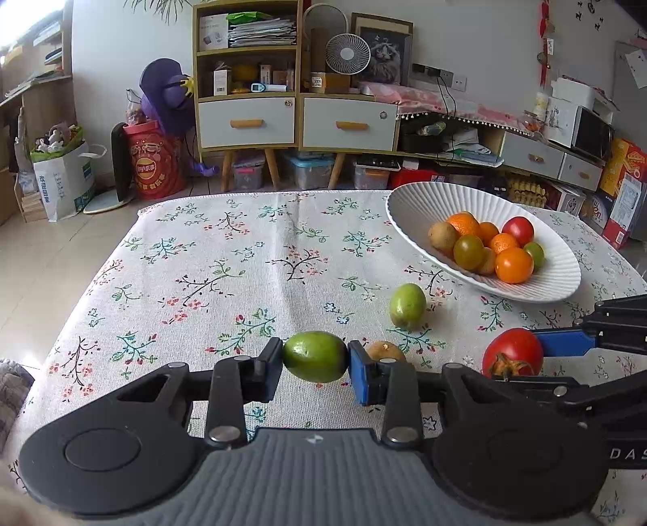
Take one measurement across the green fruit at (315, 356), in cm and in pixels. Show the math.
Physical size ≈ 2.5 cm
Opposite edges: (315, 331), (315, 382)
Size in the image = 382 - 331 = 51 px
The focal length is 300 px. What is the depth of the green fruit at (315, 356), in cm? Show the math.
Depth = focal length · physical size / size in the image = 300 · 2.5 / 51 = 14.7 cm
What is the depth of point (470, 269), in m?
0.23
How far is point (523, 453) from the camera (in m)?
0.04
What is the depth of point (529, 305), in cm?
22.6
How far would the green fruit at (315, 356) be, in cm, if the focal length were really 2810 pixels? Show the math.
Depth = focal length · physical size / size in the image = 2810 · 2.5 / 51 = 137.7 cm
